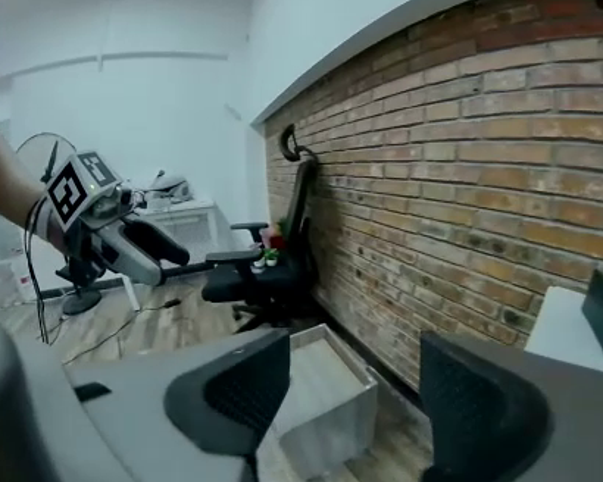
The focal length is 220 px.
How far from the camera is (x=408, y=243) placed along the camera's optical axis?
2.320 ft

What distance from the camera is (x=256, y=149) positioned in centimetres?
220.3

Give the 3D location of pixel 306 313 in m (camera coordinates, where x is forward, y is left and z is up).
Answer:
(1.514, -0.025, -0.495)

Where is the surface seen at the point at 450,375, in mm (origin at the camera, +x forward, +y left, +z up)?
(65, -52, -52)

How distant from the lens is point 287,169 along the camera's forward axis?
1669mm

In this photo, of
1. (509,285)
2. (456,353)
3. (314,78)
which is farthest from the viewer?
(314,78)

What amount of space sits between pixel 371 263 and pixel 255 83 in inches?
72.08

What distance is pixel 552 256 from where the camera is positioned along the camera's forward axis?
0.977 feet

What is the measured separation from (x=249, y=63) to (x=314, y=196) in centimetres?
171.6

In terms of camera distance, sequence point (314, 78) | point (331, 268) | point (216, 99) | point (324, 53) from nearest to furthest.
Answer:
1. point (324, 53)
2. point (314, 78)
3. point (331, 268)
4. point (216, 99)

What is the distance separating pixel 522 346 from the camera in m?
0.38

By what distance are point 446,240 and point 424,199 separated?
147 mm

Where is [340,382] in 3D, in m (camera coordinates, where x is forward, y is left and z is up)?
(0.646, -0.105, -0.450)

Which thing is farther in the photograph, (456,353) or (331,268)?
(331,268)

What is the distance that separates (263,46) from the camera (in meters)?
1.44

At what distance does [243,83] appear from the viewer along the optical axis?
6.574ft

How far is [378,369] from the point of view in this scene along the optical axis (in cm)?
100.5

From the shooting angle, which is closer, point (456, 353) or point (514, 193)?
point (456, 353)

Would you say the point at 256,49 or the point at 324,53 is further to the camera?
the point at 256,49

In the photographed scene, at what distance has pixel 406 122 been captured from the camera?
0.61m

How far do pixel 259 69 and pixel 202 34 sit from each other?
38.66 inches

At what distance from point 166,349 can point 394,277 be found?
1.43 m

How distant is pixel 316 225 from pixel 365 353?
76.9 cm
